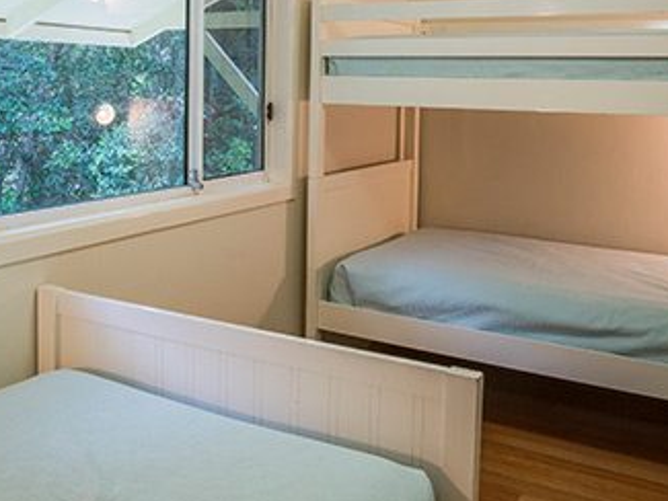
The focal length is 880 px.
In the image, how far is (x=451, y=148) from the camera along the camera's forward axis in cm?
477

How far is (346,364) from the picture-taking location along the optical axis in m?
1.87

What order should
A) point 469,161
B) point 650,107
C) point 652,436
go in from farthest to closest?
point 469,161 > point 652,436 > point 650,107

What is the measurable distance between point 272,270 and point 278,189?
0.32 meters

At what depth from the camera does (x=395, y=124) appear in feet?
14.8

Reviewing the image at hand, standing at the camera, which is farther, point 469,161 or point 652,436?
point 469,161

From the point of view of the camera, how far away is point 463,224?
4.80 meters

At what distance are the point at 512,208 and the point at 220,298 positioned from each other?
203cm

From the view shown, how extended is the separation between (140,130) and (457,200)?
229 centimetres

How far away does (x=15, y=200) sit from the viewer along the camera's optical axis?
7.87 feet

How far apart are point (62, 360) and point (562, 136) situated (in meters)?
3.02

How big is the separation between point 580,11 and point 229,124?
4.36ft

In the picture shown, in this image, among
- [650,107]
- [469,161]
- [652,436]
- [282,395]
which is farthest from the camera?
[469,161]

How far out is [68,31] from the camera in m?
2.59

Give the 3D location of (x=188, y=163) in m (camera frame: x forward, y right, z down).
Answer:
(3.16, -0.53, -0.32)

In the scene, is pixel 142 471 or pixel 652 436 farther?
pixel 652 436

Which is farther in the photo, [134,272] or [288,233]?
[288,233]

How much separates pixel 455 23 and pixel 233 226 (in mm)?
1952

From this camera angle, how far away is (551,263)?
12.6 feet

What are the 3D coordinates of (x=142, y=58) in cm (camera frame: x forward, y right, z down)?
(293, -65, -65)

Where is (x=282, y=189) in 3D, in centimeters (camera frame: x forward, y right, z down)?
(354, -21, -25)

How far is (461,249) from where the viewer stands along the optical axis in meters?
4.01

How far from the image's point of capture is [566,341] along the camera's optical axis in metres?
3.31
